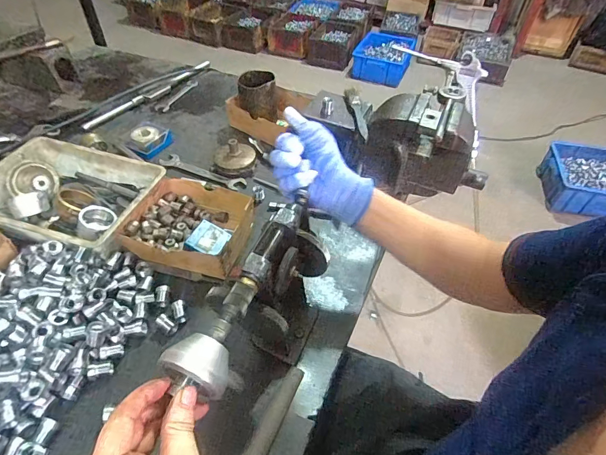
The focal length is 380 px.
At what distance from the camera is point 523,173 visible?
5.611ft

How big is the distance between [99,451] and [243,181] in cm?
50.5

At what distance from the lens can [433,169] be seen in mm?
631

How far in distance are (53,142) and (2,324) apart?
350 mm

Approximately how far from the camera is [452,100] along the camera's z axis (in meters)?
0.620

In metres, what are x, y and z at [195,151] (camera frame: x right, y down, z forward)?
(-0.212, -0.151, 0.745)

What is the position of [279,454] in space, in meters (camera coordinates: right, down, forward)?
(-0.023, 0.232, 0.390)

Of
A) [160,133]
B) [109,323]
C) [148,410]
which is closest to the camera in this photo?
[148,410]

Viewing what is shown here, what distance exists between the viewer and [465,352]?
108.4 centimetres

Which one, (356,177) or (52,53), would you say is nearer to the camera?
(356,177)

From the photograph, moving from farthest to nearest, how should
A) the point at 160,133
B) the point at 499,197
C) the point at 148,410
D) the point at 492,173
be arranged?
the point at 492,173 > the point at 499,197 > the point at 160,133 > the point at 148,410

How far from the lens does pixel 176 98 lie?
88.2cm

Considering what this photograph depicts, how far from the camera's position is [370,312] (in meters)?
1.192

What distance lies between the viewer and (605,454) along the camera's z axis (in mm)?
182

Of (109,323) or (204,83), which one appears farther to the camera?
(204,83)

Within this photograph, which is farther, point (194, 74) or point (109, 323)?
point (194, 74)

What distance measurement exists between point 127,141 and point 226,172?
8.64 inches

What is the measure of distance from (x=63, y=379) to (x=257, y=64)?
2.501 meters

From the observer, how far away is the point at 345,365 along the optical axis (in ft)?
1.852

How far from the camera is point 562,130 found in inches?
79.68

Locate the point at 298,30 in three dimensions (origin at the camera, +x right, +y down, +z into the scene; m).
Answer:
(-0.032, -1.348, 2.563)

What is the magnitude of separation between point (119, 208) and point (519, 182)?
1.668 m

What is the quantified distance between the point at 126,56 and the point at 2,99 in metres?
0.350
